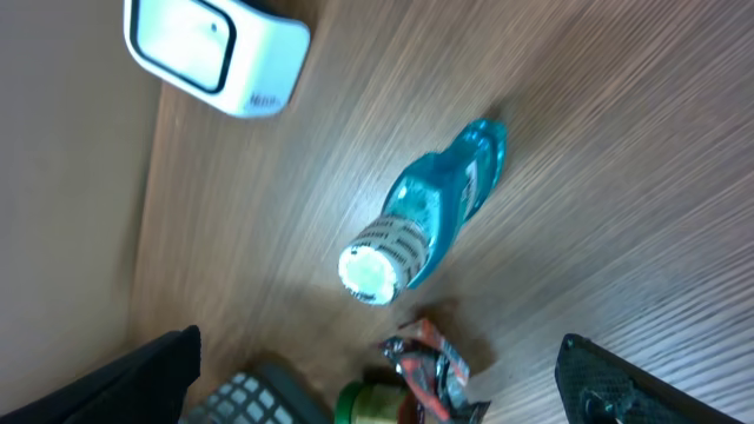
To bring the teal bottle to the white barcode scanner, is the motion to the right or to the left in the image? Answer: Left.
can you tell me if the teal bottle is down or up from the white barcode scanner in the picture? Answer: Down.
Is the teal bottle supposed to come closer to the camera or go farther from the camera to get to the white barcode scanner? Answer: Farther.
